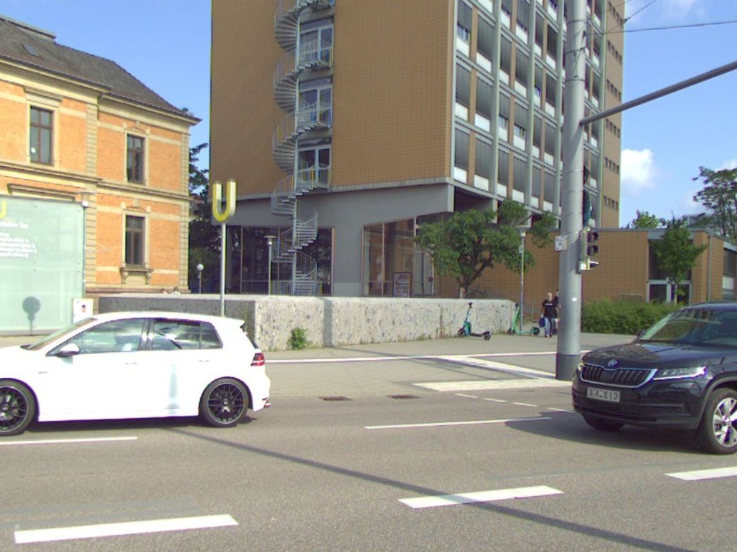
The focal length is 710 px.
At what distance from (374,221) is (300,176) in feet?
18.0

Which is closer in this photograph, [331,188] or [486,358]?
[486,358]

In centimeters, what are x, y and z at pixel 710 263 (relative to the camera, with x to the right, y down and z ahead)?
(1746, -56, 3948)

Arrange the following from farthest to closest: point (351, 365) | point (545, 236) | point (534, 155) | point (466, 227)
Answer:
1. point (534, 155)
2. point (545, 236)
3. point (466, 227)
4. point (351, 365)

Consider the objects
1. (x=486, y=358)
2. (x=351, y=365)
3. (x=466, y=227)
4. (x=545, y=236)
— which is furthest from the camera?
(x=545, y=236)

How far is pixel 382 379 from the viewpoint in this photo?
1436 cm

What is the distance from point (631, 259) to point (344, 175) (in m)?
16.4

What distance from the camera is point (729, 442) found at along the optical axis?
27.0 feet

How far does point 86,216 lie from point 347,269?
16.5 meters

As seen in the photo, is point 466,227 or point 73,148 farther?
point 466,227

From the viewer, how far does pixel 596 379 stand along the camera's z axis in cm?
878

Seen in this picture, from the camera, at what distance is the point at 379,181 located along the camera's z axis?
42.1 metres

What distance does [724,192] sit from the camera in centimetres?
8235

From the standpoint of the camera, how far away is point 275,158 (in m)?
43.3

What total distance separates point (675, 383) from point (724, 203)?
8139cm

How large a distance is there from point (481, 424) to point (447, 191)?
31718 millimetres

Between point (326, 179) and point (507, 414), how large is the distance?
112 feet

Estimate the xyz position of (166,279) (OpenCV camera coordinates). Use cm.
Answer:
(-1107, 15, 3793)

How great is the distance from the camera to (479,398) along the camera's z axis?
12436mm

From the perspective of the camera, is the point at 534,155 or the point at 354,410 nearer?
the point at 354,410

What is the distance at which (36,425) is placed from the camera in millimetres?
8082

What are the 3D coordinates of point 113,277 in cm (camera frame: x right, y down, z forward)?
(-1292, 6, 3475)

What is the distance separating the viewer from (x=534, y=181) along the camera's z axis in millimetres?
52898
